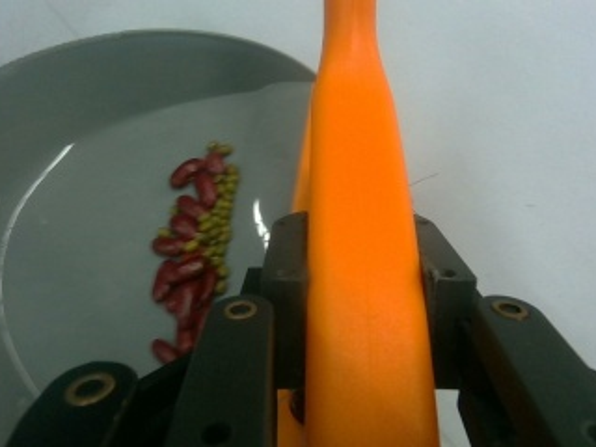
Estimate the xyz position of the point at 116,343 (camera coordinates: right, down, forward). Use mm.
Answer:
(-65, 43, 147)

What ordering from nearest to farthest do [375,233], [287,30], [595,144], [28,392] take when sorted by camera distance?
[375,233] → [28,392] → [595,144] → [287,30]

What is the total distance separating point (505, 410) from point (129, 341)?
0.127 m

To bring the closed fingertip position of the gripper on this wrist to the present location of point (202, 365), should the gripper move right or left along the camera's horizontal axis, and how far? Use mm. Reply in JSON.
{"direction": "left", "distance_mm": 27}

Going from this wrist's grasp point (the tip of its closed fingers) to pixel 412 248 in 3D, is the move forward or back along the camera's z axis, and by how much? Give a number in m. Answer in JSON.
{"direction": "back", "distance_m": 0.030}

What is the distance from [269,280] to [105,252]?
4.51 inches

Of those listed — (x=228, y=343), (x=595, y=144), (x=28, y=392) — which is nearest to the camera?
(x=228, y=343)

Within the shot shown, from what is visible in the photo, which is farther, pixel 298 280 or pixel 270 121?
pixel 270 121

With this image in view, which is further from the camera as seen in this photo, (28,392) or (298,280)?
(28,392)

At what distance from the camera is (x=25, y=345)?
0.150 meters

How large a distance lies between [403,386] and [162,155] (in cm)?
15.5

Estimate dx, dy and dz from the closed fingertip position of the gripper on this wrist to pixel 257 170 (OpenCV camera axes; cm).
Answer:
(-3.1, -3.0, 6.6)

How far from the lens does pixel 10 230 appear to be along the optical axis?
0.573ft

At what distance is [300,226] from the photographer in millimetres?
99

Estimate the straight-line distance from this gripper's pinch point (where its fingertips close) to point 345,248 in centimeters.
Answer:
3.0

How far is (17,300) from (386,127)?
0.152 m

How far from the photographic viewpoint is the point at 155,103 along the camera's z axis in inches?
7.92

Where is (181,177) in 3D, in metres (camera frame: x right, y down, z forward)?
(-0.050, -0.020, 0.176)

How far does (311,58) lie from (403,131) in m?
0.066

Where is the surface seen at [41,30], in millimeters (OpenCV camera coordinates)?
(-147, -111, 238)

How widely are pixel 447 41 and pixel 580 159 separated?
3.48 inches

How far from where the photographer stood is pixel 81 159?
19.0cm

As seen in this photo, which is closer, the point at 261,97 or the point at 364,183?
the point at 364,183

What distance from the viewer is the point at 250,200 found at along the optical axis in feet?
0.561

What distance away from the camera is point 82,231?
6.73 inches

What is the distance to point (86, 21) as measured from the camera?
0.239 m

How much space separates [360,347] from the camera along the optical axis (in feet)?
0.233
